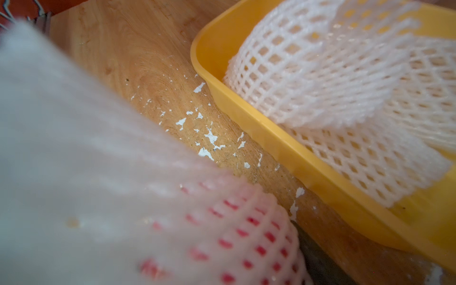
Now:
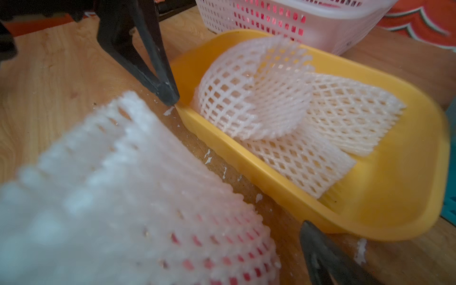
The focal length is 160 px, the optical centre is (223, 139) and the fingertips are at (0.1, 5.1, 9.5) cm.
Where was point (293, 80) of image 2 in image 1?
[373, 46]
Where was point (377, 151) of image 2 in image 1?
out of view
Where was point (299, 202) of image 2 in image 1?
[357, 206]
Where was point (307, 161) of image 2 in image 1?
[375, 158]
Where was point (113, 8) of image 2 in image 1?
out of view
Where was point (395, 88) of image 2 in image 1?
out of view
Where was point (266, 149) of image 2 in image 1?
[316, 139]
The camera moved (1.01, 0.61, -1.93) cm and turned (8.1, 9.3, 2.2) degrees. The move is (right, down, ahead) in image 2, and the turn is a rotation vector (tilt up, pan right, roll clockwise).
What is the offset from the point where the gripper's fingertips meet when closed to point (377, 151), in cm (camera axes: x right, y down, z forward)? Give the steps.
In image 1: out of view, so can't triangulate
Depth ~ 16.4 cm
Right of the camera = (x - centre x) * depth / focal length = (377 - 223) * 16.4 / 160 = 15.8 cm
Down from the camera = (y - centre y) * depth / focal length = (151 - 139) * 16.4 / 160 = 1.2 cm
Offset = (right, down, depth) - fingertips = (15.8, 1.2, 16.4) - (0.1, 5.1, 9.5) = (15.7, -3.9, 6.9) cm
Between the fingers? no
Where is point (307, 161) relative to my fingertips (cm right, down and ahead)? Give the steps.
In image 1: (375, 158)
Lens distortion: small
Corrected for the turn = (375, 158) rotated by (-8.1, -9.3, -2.2) degrees = (335, 173)
Shift in x = 335 - 307 = 28 px
Pixels from centre = 335 - 223 = 112 px
Depth = (focal length * move right - pixels from centre * move ahead) / shift = (160 * 1.01 - 112 * (-1.93)) / 28 = (161.6 - (-216.16)) / 28 = 377.76 / 28 = 13.5 cm
Right of the camera = (x - centre x) * depth / focal length = (307 - 223) * 13.5 / 160 = 7.1 cm
Down from the camera = (y - centre y) * depth / focal length = (161 - 139) * 13.5 / 160 = 1.9 cm
Offset = (right, down, depth) - fingertips = (7.1, 1.9, 13.5) - (0.1, 5.1, 9.5) = (7.0, -3.2, 4.0) cm
Between the fingers? no
